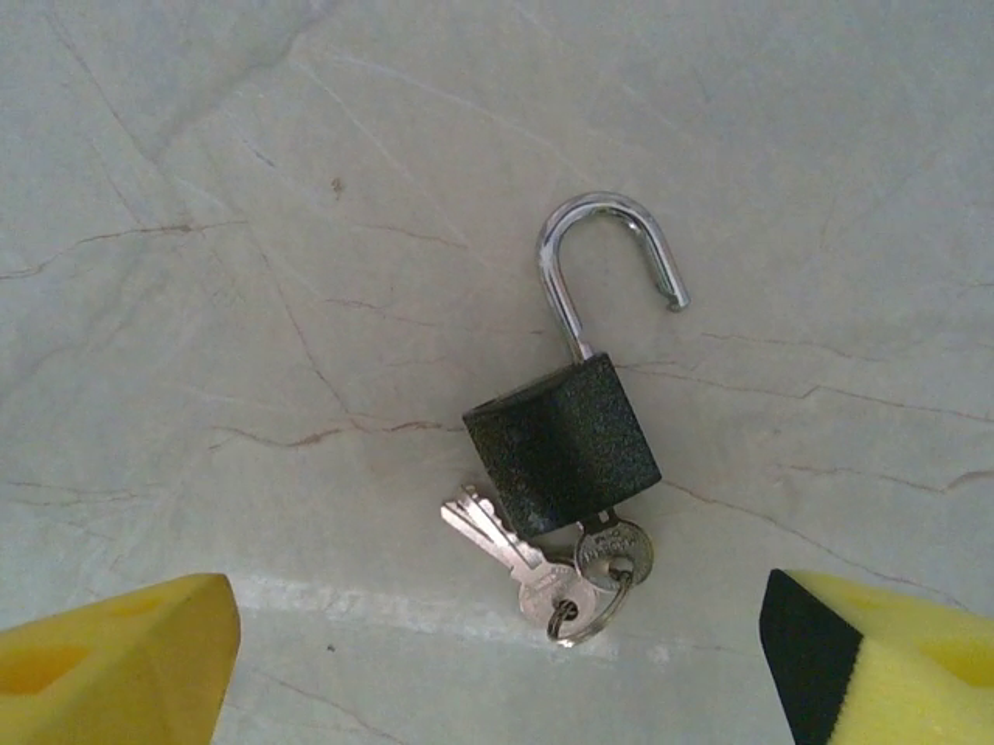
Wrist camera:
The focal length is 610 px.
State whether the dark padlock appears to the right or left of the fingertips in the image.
right
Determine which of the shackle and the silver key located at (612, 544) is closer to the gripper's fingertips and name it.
silver key
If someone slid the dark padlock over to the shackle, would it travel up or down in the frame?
up
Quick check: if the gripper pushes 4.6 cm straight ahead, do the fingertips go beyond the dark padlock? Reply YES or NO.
YES
